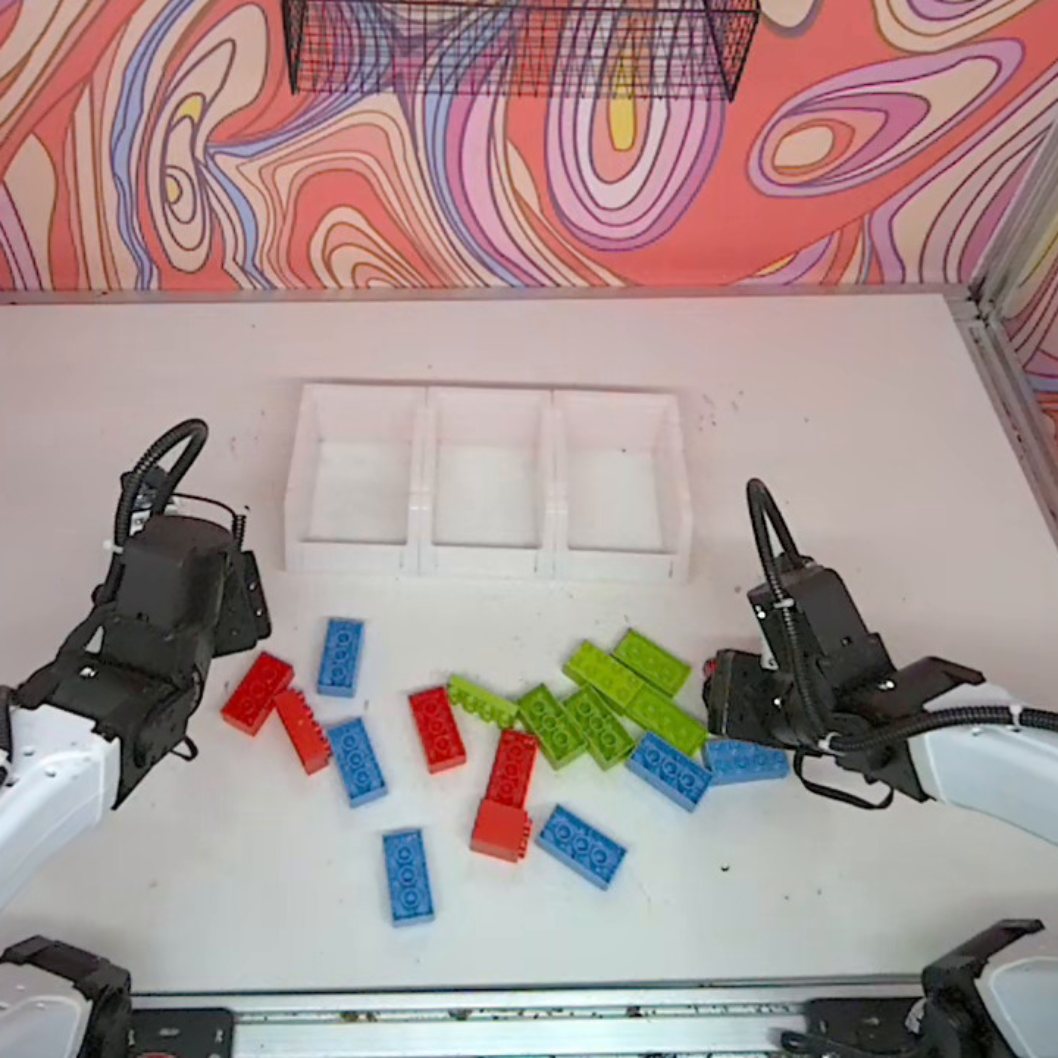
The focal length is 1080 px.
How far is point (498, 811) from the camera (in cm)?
84.5
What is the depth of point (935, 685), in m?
0.653
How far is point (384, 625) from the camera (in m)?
0.972
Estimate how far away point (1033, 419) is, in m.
1.201
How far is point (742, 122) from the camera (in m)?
1.130
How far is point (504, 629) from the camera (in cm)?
97.3
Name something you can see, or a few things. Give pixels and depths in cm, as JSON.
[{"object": "blue lego", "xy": [363, 776], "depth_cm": 86.1}, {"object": "green lego left small", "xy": [498, 713], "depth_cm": 89.6}, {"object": "blue lego", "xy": [343, 645], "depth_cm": 94.3}, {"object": "blue lego", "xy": [566, 835], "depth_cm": 83.5}, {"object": "blue lego under pile", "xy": [672, 773], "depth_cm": 86.8}, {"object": "blue lego", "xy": [409, 870], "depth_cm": 81.8}]
